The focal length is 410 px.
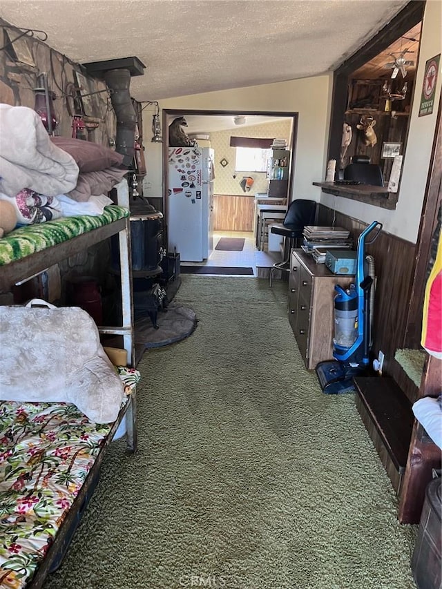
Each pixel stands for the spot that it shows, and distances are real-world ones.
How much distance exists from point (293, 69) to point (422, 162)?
2299 millimetres

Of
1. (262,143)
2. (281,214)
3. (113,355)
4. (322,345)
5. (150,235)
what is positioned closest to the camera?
(113,355)

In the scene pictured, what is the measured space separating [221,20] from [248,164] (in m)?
6.85

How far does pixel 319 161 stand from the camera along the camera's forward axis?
15.4 ft

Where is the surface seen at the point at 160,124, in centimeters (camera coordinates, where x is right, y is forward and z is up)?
(-69, 467, 193)

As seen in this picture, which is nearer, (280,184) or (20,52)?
(20,52)

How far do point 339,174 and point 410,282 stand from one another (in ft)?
7.23

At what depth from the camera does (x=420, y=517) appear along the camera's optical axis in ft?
4.68

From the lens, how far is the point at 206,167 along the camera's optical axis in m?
5.41

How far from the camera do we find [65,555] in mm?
1424

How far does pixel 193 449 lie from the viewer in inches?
78.5

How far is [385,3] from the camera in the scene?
8.02ft

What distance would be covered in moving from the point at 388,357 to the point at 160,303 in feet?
6.28

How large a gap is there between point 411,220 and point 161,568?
202cm

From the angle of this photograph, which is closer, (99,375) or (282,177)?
(99,375)

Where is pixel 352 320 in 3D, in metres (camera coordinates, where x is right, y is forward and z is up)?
(0.82, 2.56, -0.16)

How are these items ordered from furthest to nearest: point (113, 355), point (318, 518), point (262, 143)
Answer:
point (262, 143) → point (113, 355) → point (318, 518)

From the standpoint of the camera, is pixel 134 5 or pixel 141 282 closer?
pixel 134 5

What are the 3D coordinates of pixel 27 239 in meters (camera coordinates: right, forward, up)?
(-0.48, 1.02, 0.13)

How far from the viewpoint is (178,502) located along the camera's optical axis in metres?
1.67

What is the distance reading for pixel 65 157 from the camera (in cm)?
123

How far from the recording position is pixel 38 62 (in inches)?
88.0

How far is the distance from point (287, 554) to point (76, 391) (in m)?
0.98
